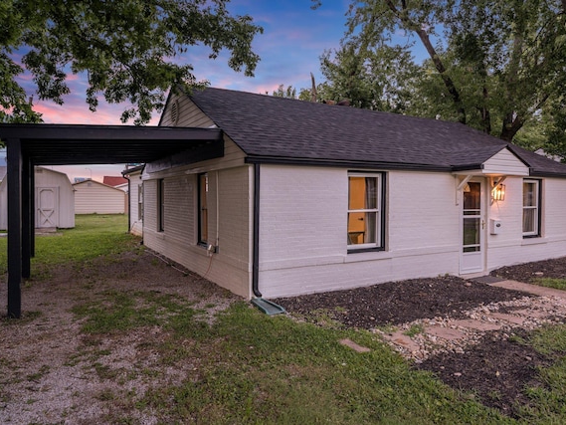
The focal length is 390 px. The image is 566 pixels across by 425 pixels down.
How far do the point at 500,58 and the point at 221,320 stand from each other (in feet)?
50.5

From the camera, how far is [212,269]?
312 inches

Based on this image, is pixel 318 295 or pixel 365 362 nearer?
pixel 365 362

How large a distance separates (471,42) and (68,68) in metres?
13.7

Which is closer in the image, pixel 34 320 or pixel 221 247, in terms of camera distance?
pixel 34 320

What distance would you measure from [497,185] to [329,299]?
17.8 ft

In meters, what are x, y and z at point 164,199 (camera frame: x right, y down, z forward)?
(-3.41, -0.37, 11.24)

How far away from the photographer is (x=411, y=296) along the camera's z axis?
22.2ft

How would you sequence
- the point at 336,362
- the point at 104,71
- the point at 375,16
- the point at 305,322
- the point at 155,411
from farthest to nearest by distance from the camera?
the point at 375,16 > the point at 104,71 > the point at 305,322 > the point at 336,362 > the point at 155,411

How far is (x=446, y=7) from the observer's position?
15.0 m

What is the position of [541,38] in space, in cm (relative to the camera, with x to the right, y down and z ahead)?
(930, -625, 1370)

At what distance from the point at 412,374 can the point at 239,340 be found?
1996mm

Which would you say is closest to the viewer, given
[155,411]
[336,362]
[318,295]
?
[155,411]

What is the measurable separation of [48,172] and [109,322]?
15.9 meters

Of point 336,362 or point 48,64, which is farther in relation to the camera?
point 48,64

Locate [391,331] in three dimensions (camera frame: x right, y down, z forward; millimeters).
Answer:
(1425, 1567, 5047)

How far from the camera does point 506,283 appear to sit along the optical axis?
818 cm

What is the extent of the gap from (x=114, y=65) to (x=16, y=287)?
5744mm

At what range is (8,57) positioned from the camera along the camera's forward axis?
9.94 metres

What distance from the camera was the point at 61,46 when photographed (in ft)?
27.3

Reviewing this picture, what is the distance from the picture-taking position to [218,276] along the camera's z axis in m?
7.65

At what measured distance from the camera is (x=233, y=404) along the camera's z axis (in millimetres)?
3225

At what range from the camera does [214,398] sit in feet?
10.9
